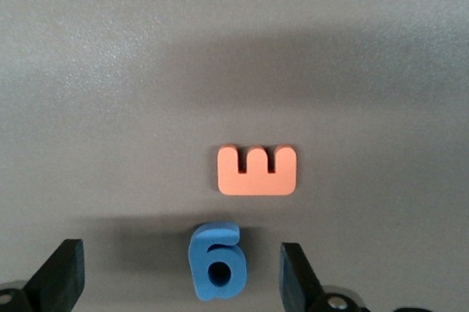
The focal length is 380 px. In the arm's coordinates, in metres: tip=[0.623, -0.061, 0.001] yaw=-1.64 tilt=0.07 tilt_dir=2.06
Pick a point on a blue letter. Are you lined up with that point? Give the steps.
Blue letter: pixel (216, 260)
Where the gripper would land: (183, 258)
Offset right in the image ≈ 0.016 m
Offset up in the image ≈ 0.002 m
Image right, in the arm's axes = (cos(yaw), sin(yaw)) = (cos(-1.64), sin(-1.64)) = (-0.069, -0.998)
Image up, in the arm's axes = (-sin(yaw), cos(yaw)) = (0.998, -0.069)
Move = offset right * image right + offset up * image up = 0.016 * (-0.069, -0.998) + 0.002 * (0.998, -0.069) = (0.001, -0.016) m
Goal = tip + move = (0.623, -0.061) + (0.001, -0.016) = (0.624, -0.077) m
Length of the move = sqrt(0.001^2 + (-0.016)^2) = 0.016 m
Lined up (within 0.02 m)? 0.016 < 0.02, so yes
